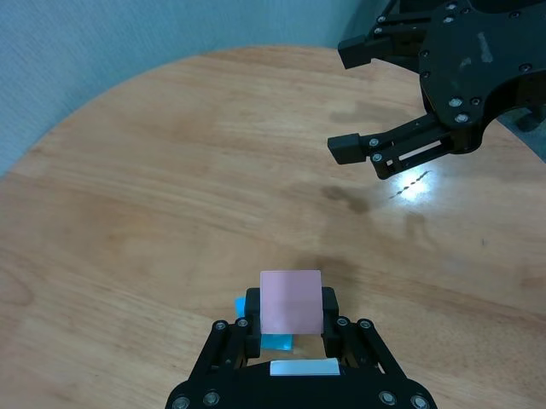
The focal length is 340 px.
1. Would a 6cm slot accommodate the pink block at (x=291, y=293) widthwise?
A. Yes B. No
A.
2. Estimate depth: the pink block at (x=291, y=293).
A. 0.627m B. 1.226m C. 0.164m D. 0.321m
C.
